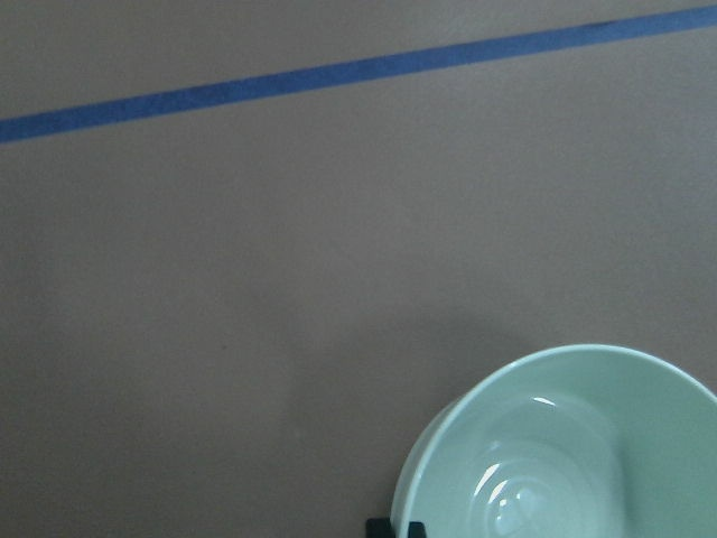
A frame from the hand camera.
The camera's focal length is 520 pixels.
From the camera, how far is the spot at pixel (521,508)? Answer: 19.8 cm
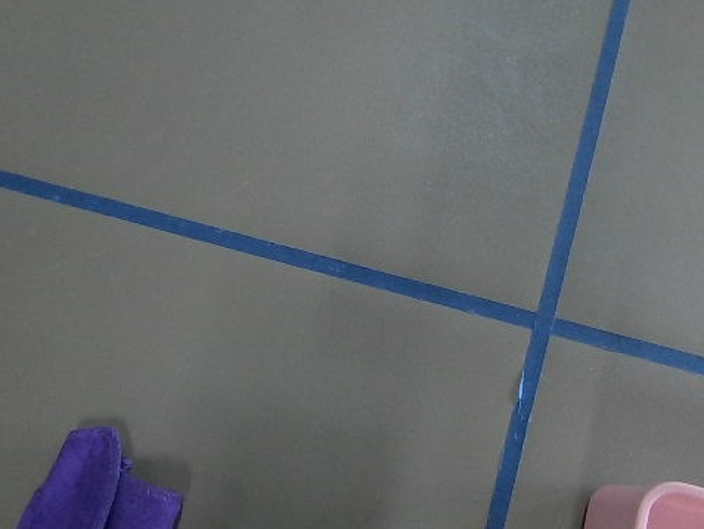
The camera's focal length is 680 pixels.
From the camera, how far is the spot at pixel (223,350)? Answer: 38.4 cm
